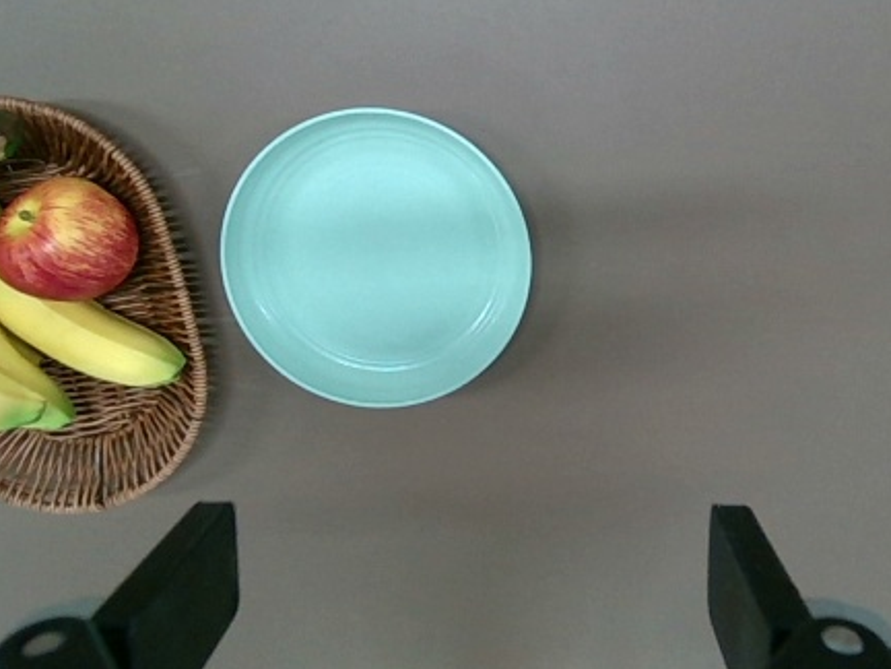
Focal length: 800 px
### The apple would end up on which side, right or left, if the picture were turned through 360°? Return JSON.
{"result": "left"}

### If this photo were cut into a left photo and a right photo, which one, right or left, would the wicker basket at (128,438) mostly be missing from? Return JSON.
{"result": "right"}

